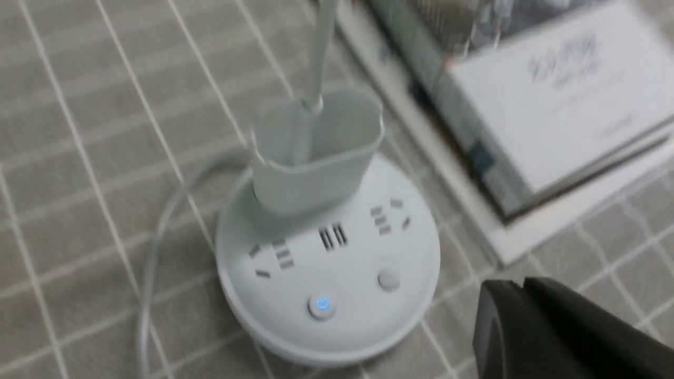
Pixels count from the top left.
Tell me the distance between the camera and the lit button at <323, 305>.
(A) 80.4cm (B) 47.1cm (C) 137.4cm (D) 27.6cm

D

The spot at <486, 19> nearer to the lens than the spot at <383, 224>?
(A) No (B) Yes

A

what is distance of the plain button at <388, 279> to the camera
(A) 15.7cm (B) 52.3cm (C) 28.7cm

C

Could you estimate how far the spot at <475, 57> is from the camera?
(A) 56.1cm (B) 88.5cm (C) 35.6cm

C

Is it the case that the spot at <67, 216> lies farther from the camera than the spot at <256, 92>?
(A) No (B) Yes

A

